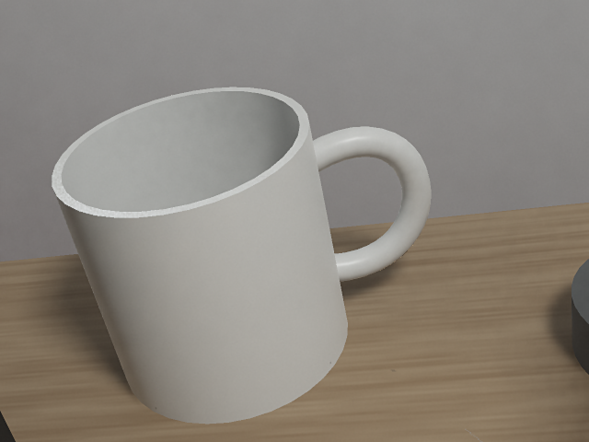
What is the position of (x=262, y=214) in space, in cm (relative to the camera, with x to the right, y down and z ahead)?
(-0.9, -0.2, 24.7)

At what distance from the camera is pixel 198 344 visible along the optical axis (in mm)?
262

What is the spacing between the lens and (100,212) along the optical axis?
244 mm

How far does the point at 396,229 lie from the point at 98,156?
0.344 feet

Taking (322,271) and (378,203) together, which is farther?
(378,203)

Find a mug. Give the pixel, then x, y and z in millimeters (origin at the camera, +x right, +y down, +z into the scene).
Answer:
(231, 260), at (-18, 11, 248)

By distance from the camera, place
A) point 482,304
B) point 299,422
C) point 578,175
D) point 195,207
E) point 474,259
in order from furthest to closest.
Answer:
point 578,175, point 474,259, point 482,304, point 299,422, point 195,207

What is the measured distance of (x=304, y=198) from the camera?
0.260 m

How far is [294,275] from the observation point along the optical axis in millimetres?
263

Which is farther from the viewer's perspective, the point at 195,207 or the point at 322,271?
the point at 322,271

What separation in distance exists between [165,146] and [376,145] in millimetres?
80

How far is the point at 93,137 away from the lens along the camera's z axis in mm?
291

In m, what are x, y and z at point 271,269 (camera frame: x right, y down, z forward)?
(-0.007, 0.014, 0.256)

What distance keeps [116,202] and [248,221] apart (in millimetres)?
78

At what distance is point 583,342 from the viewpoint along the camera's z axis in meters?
0.265

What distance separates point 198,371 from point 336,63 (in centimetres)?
40.8

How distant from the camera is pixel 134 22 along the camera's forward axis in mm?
634

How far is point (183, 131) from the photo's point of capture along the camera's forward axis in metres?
0.310
